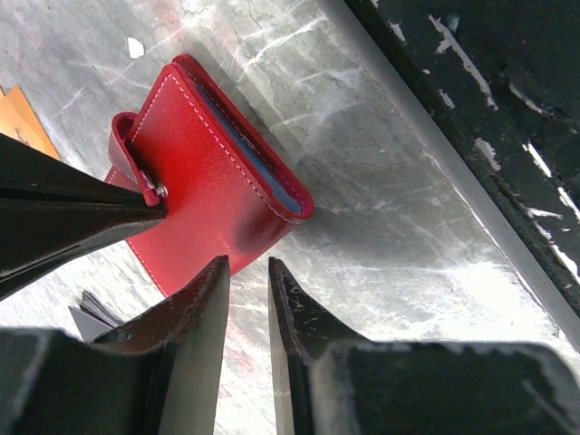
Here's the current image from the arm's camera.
The dark rail @ <516, 136> and point <1, 146> are 15.3 cm apart.
The camera depth at the dark rail @ <516, 136> is 10.2 cm.
Of point <237, 208> and point <520, 252>, the one with the larger depth is point <237, 208>.
The distance from the camera to point <265, 18> is 12.4 cm.
The range from the camera to point <1, 146> is 12.2 cm.
The photo places point <35, 208> at a depth of 12.1 cm.
